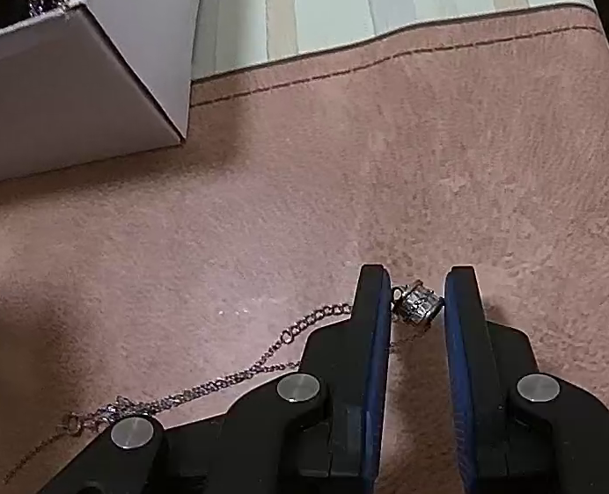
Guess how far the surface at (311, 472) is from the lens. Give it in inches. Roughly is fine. The depth is 3 inches.
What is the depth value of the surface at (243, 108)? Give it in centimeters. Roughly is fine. The camera is 18 centimeters from the surface at (243, 108).
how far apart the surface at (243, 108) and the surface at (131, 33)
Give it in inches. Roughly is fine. roughly 2 inches
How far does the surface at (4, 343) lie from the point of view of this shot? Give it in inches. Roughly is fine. Somewhere near 7 inches.
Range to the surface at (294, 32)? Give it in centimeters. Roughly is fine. The camera is 19 centimeters from the surface at (294, 32).
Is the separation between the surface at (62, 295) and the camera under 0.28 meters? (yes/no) Yes
